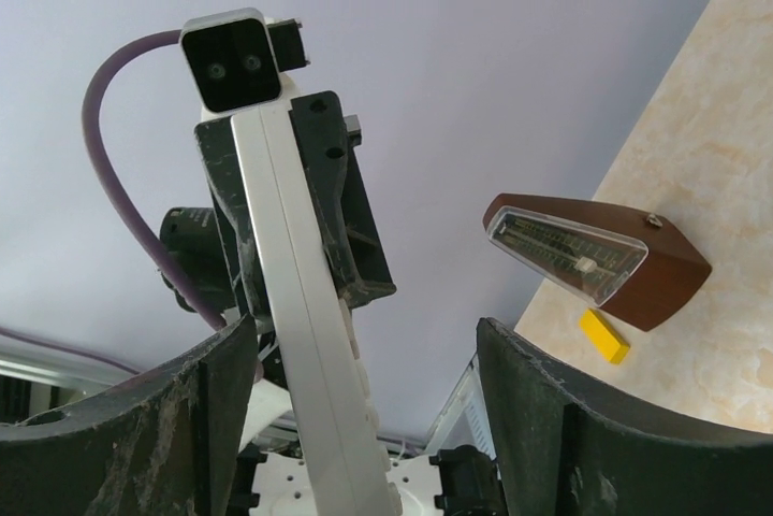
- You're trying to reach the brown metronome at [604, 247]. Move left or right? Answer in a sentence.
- In the photo, the brown metronome at [604, 247] is found to the right of the gripper.
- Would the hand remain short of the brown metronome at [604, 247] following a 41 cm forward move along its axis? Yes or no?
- No.
